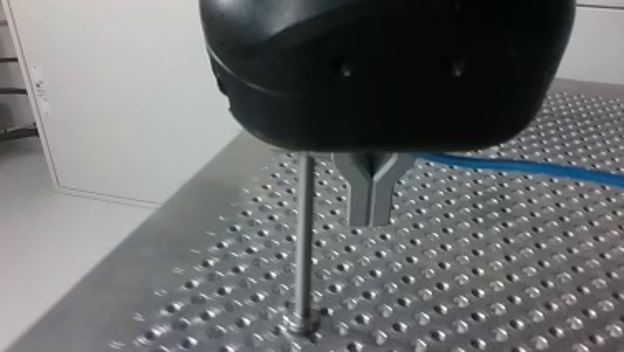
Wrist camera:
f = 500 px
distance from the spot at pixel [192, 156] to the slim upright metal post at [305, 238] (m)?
~1.29 m.
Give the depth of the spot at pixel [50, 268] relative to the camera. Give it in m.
~1.38 m.
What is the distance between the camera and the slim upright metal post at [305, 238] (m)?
~0.24 m.
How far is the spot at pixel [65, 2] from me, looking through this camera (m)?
~1.35 m.
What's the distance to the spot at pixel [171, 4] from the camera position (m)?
~1.27 m.
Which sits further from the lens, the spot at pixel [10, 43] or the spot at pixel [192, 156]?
The spot at pixel [10, 43].
